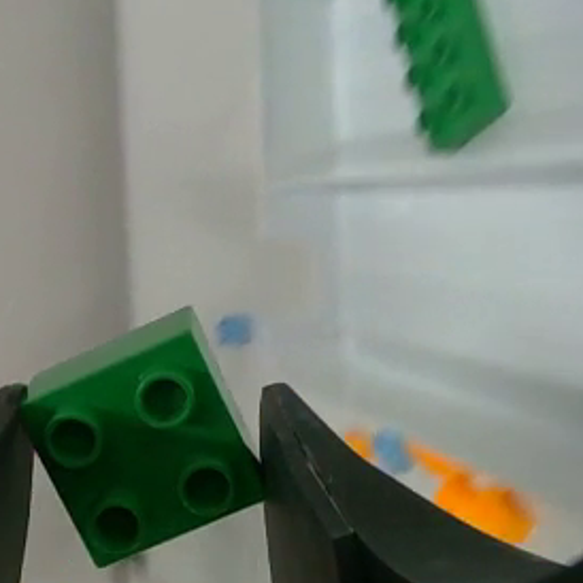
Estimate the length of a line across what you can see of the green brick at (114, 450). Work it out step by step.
True size ≈ 3.1 cm
Opposite edges: (52, 478), (230, 401)
Apparent size = sqrt((230 - 52)^2 + (478 - 401)^2) = 194 px
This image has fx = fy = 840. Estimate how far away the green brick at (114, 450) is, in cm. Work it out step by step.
Distance from the camera = focal length * true size / apparent size = 840 * 3.1 / 194 = 13.4 cm
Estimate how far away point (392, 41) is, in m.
0.300
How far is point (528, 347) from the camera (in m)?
0.245
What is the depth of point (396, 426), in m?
0.318
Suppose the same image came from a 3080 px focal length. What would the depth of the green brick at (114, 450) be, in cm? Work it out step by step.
Distance from the camera = focal length * true size / apparent size = 3080 * 3.1 / 194 = 49.2 cm
